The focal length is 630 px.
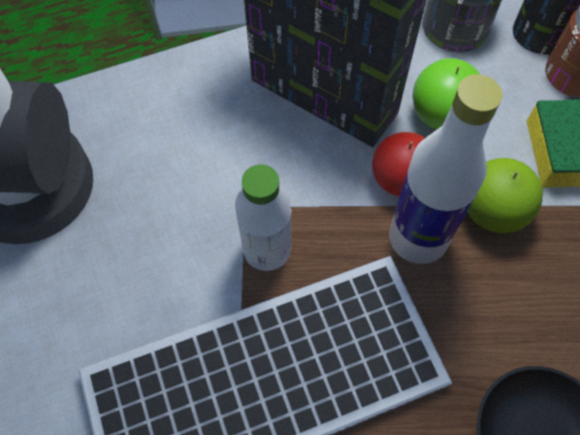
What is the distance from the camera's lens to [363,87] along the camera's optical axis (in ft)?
1.961

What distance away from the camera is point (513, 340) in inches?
22.63

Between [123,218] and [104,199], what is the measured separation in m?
0.031

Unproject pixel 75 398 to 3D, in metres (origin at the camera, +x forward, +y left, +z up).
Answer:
(0.559, 0.189, -0.159)

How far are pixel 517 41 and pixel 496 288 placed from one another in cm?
31.3

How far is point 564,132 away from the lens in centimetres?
63.4

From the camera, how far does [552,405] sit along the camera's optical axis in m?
0.544

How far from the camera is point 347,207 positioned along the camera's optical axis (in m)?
0.638

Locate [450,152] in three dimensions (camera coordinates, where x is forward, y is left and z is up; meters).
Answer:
(0.459, -0.118, 0.048)

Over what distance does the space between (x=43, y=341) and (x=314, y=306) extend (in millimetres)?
250

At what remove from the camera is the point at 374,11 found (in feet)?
1.675

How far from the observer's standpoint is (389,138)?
615 millimetres

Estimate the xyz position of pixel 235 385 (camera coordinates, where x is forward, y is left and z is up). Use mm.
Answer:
(546, 47, -146)

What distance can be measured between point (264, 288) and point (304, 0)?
266mm

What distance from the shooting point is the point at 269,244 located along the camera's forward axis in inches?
21.80

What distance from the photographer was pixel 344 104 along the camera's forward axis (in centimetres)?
63.9
